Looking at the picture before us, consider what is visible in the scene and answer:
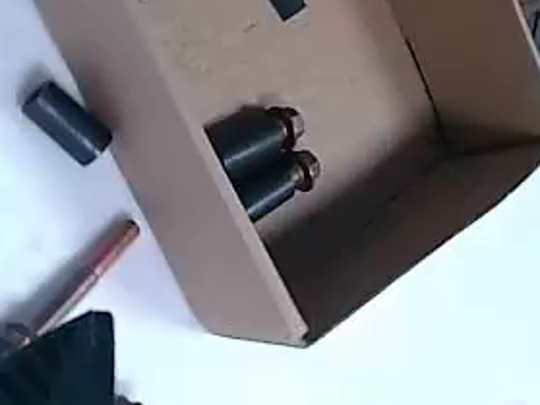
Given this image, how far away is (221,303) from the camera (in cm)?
35.0

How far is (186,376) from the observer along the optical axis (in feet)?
1.195

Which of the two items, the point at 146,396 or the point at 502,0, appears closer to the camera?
the point at 146,396

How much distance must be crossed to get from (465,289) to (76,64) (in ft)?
0.776

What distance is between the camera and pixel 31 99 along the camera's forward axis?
32.5cm

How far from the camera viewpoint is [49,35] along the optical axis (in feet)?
1.129

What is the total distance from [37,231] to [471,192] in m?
0.198

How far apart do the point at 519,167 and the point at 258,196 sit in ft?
0.418

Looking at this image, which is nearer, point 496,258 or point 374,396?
point 374,396

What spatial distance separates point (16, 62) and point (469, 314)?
264 mm

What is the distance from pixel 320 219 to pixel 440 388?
0.111 meters

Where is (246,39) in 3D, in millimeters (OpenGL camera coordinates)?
(-11, 74, -396)

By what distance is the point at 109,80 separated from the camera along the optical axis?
1.071ft

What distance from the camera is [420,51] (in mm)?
451

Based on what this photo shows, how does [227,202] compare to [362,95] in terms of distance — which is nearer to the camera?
[227,202]

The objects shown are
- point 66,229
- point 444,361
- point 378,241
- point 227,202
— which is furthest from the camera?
point 444,361

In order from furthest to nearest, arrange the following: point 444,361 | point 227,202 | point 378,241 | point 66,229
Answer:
point 444,361 > point 378,241 > point 66,229 > point 227,202

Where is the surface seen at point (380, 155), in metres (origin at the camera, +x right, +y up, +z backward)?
(0.053, 0.023, -0.434)

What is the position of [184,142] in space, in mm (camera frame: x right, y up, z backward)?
(-30, 21, -308)

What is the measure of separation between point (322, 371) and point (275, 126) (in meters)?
0.115

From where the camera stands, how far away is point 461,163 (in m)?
0.448

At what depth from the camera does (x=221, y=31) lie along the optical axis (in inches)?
15.30

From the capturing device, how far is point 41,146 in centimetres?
33.7
